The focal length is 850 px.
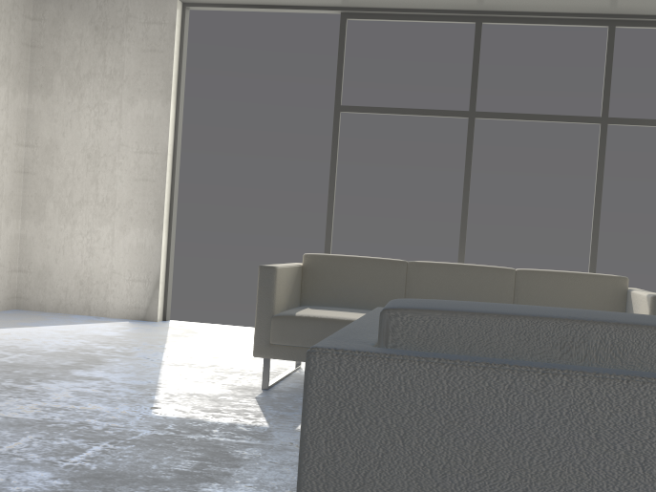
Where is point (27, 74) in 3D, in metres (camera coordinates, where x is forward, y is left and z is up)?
(6.78, 2.38, 1.36)

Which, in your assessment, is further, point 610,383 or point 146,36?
point 146,36

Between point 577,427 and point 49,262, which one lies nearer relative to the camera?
point 577,427

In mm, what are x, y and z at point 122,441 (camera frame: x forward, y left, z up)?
(2881, 700, -668)

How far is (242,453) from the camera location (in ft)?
9.30

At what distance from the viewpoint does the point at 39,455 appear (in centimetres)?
265

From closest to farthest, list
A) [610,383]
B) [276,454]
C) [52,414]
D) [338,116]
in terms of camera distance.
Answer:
[610,383] < [276,454] < [52,414] < [338,116]

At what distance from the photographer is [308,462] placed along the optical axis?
1117mm

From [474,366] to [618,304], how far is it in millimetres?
3473

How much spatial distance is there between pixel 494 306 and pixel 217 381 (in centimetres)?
312

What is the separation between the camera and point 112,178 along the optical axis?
6.68 metres

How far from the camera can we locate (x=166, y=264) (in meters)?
6.72

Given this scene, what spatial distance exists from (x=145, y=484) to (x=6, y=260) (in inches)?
185

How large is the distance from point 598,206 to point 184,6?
3.52 meters

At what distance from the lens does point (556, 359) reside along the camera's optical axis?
1.13m

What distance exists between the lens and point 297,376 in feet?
14.6

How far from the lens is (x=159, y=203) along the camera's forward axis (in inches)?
260

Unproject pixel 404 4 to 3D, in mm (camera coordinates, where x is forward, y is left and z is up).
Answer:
(6276, -563, 1776)

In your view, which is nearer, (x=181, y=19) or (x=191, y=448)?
(x=191, y=448)

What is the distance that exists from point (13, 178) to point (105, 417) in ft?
13.1

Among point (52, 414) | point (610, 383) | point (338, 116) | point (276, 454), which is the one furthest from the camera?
point (338, 116)

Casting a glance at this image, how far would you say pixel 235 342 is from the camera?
570cm

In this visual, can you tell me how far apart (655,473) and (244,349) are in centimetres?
447
